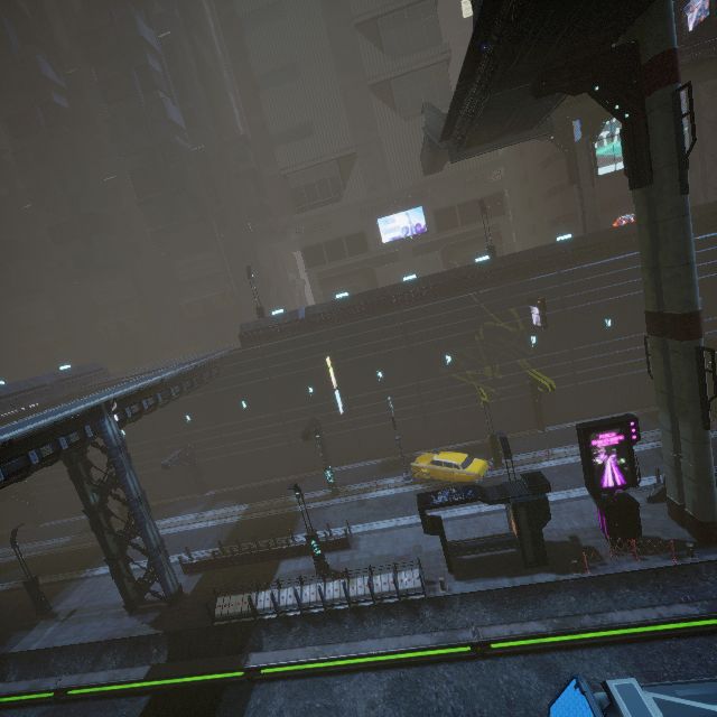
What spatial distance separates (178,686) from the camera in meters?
16.2

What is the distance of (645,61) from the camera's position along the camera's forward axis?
12.6m

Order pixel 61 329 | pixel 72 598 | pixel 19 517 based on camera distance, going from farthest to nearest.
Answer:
1. pixel 61 329
2. pixel 19 517
3. pixel 72 598

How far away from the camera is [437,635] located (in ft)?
48.8

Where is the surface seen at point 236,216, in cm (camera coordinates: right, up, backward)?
(-1501, 1750, -4428)

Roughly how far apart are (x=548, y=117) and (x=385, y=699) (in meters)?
28.2

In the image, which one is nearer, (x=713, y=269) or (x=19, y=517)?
(x=713, y=269)

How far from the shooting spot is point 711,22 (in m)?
23.4

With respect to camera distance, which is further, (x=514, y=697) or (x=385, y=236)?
(x=385, y=236)

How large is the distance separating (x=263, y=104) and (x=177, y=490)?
138ft

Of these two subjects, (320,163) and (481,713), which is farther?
(320,163)

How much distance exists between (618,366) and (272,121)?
140ft

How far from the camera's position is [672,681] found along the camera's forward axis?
39.6ft

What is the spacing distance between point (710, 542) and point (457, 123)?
21784 mm

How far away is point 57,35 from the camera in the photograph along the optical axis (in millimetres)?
41125

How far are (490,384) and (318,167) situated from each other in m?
31.4

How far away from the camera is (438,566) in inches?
706

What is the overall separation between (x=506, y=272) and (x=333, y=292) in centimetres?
2159

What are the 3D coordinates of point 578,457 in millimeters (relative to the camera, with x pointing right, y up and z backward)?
(14661, -6603, -23875)

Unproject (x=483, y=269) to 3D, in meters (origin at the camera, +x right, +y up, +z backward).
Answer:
(9.67, 6.90, -27.77)

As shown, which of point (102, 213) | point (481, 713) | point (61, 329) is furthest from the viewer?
point (61, 329)

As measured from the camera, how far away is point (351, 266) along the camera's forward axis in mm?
42875

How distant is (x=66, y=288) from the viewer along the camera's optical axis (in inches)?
1841
